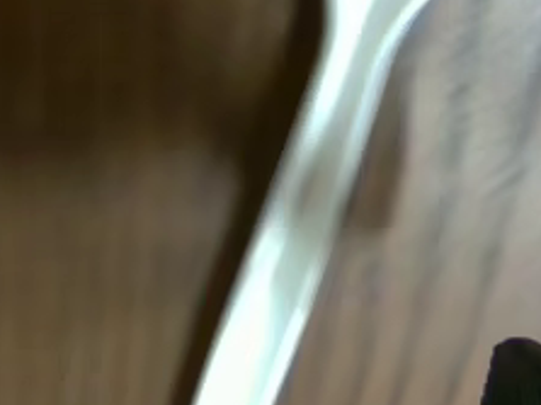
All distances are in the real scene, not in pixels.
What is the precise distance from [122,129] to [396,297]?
50mm

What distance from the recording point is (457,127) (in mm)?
111

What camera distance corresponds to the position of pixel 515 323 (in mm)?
131

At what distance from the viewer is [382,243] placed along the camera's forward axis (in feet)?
0.393

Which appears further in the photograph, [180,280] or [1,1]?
[180,280]

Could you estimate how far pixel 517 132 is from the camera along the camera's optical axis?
0.112 meters

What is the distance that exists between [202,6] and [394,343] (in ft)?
0.207

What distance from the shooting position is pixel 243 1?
0.316 ft

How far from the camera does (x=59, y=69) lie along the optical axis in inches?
3.85

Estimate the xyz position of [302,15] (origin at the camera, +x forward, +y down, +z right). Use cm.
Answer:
(9.9, -2.3, 0.4)

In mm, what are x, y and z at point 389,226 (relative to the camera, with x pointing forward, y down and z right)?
(118, 3, 16)

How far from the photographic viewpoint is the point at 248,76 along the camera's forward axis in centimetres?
10.2

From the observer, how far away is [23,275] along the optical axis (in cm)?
11.5

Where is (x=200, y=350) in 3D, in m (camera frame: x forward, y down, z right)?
(0.127, 0.023, -0.012)

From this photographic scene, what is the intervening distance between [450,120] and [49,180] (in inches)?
2.15

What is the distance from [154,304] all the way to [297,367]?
0.026 m

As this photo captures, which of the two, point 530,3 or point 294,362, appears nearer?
point 530,3

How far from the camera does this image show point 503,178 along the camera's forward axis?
0.380 ft

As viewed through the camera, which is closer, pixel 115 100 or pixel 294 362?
pixel 115 100

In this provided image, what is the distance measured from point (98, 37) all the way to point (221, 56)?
1.6 cm
